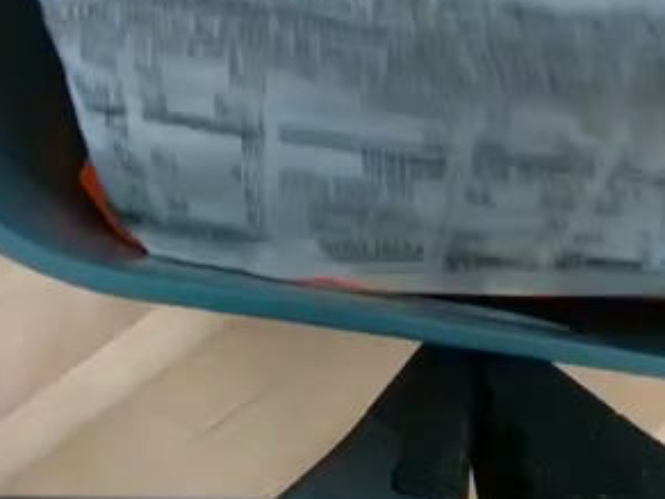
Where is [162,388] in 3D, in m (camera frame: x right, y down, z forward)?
(-0.036, 0.030, 0.162)

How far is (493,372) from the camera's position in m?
0.086

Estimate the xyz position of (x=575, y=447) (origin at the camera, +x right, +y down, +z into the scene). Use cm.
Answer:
(2.2, 1.8, 6.6)

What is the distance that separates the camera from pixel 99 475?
0.524 feet

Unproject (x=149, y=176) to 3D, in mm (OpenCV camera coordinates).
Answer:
(-21, -9, 88)

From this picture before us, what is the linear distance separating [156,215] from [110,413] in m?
0.081

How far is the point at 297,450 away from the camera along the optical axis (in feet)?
0.540

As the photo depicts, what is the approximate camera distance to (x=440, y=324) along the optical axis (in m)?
0.086

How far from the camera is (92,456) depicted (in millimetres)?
160

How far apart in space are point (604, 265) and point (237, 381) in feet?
0.318

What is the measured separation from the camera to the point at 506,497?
80mm

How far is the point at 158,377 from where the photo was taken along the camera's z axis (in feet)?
0.532

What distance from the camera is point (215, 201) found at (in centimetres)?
9.0

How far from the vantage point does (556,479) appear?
0.063m

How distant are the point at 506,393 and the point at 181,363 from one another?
9.8cm
